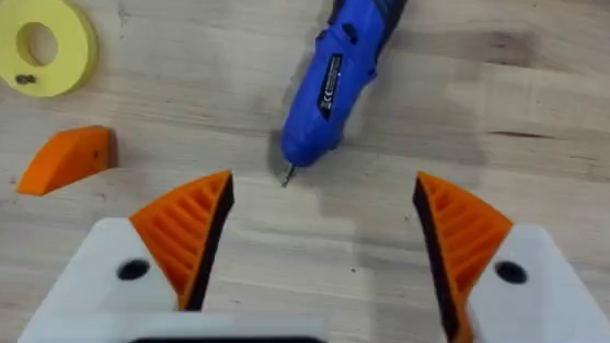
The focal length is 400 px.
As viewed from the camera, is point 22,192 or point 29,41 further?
point 29,41

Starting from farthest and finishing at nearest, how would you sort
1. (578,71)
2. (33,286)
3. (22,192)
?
(33,286)
(578,71)
(22,192)

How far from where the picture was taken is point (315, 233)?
1.248 ft

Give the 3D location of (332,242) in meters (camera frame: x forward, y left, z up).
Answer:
(0.381, -0.026, -0.067)

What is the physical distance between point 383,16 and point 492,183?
181 millimetres

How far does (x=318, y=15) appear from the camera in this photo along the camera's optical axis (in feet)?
1.120

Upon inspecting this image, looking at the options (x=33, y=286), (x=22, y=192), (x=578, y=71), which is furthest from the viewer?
(x=33, y=286)

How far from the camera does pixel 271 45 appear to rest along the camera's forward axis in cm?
35.0

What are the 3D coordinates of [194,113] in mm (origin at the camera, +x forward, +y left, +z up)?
(364, 101, 53)

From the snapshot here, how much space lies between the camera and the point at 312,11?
1.118ft

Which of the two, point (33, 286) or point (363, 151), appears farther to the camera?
point (33, 286)

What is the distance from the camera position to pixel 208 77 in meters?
0.360

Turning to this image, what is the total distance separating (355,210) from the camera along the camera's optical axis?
37.5cm

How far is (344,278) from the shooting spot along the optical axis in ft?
1.269

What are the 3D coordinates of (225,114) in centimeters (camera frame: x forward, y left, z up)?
(36.3, 7.2, 5.2)

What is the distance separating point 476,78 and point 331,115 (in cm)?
13.8

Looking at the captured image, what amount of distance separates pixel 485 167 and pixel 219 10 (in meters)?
0.277

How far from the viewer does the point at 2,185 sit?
1.268 feet

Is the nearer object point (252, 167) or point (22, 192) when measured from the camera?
point (22, 192)

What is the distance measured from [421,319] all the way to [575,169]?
199 millimetres

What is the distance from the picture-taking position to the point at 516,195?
1.198 feet

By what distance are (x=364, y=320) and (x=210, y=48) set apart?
0.293 meters

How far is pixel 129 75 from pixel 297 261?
0.231 meters
